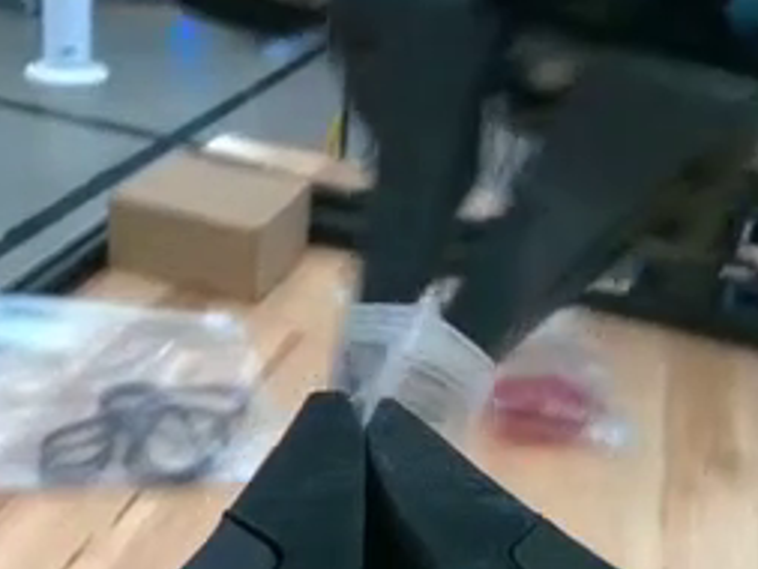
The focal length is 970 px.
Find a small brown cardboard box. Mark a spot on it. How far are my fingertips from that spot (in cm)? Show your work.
Where the fingertips would meet: pixel (352, 446), depth ≈ 11.0 cm
Small brown cardboard box: pixel (205, 217), depth ≈ 61.8 cm
Forward = object depth − fingertip depth = 61.8 − 11.0 = 50.8 cm
Right of the fingertips ≈ -4.7 cm
Down from the fingertips ≈ -5.7 cm
Total distance = √(forward² + right² + down²) = √(50.8² + (-4.7)² + (-5.7)²) = 51.3 cm
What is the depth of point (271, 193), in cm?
66.3
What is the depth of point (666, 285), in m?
0.641
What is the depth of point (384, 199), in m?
0.163
